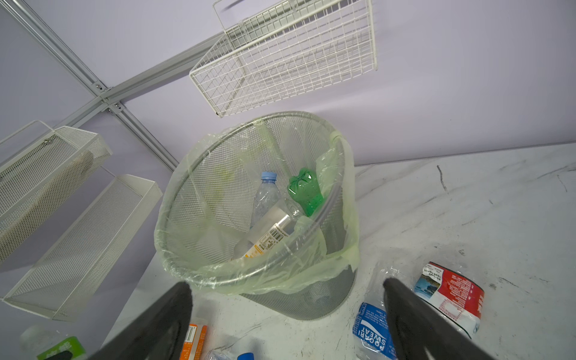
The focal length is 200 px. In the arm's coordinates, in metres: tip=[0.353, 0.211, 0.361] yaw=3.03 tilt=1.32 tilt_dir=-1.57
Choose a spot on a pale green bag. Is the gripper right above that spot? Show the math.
Pale green bag: pixel (312, 274)
Spot straight below the gripper: below the picture
Gap right in the picture ≈ -0.015 m
Gap up in the picture ≈ 0.049 m
Picture right, in the arm's axes = (cos(yaw), sin(yaw)) = (cos(3.03), sin(3.03)) = (-0.994, 0.111)
Picture up, in the arm's axes = (-sin(yaw), cos(yaw)) = (-0.111, -0.994)
Move = gap right × picture right + gap up × picture up = -0.015 × (-0.994, 0.111) + 0.049 × (-0.111, -0.994) = (0.009, -0.050) m
Goal = tip + move = (0.353, 0.211) + (0.009, -0.050) = (0.362, 0.161) m
Length of the move = √(0.009² + (-0.050)²) = 0.051 m
Lined up (within 0.02 m)? 0.051 ≥ 0.02, so no
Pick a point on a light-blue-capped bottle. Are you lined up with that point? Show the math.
Light-blue-capped bottle: pixel (268, 195)
Spot straight below the gripper: below the picture
Gap right in the picture ≈ -0.121 m
Gap up in the picture ≈ 0.254 m
Picture right, in the arm's axes = (cos(yaw), sin(yaw)) = (cos(3.03), sin(3.03)) = (-0.994, 0.111)
Picture up, in the arm's axes = (-sin(yaw), cos(yaw)) = (-0.111, -0.994)
Move = gap right × picture right + gap up × picture up = -0.121 × (-0.994, 0.111) + 0.254 × (-0.111, -0.994) = (0.092, -0.266) m
Goal = tip + move = (0.353, 0.211) + (0.092, -0.266) = (0.445, -0.055) m
Length of the move = √(0.092² + (-0.266)²) = 0.281 m
Lined up (within 0.02 m)? 0.281 ≥ 0.02, so no
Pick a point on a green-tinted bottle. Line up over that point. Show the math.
Green-tinted bottle: pixel (306, 191)
Spot straight below the gripper: below the picture
Gap right in the picture ≈ -0.032 m
Gap up in the picture ≈ 0.219 m
Picture right, in the arm's axes = (cos(yaw), sin(yaw)) = (cos(3.03), sin(3.03)) = (-0.994, 0.111)
Picture up, in the arm's axes = (-sin(yaw), cos(yaw)) = (-0.111, -0.994)
Move = gap right × picture right + gap up × picture up = -0.032 × (-0.994, 0.111) + 0.219 × (-0.111, -0.994) = (0.007, -0.221) m
Goal = tip + move = (0.353, 0.211) + (0.007, -0.221) = (0.360, -0.010) m
Length of the move = √(0.007² + (-0.221)²) = 0.221 m
Lined up before the move (within 0.02 m)? 0.221 ≥ 0.02, so no
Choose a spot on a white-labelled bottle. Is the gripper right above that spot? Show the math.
White-labelled bottle: pixel (269, 232)
Spot straight below the gripper: below the picture
Gap right in the picture ≈ -0.091 m
Gap up in the picture ≈ 0.142 m
Picture right, in the arm's axes = (cos(yaw), sin(yaw)) = (cos(3.03), sin(3.03)) = (-0.994, 0.111)
Picture up, in the arm's axes = (-sin(yaw), cos(yaw)) = (-0.111, -0.994)
Move = gap right × picture right + gap up × picture up = -0.091 × (-0.994, 0.111) + 0.142 × (-0.111, -0.994) = (0.075, -0.151) m
Goal = tip + move = (0.353, 0.211) + (0.075, -0.151) = (0.428, 0.060) m
Length of the move = √(0.075² + (-0.151)²) = 0.169 m
Lined up (within 0.02 m)? 0.169 ≥ 0.02, so no
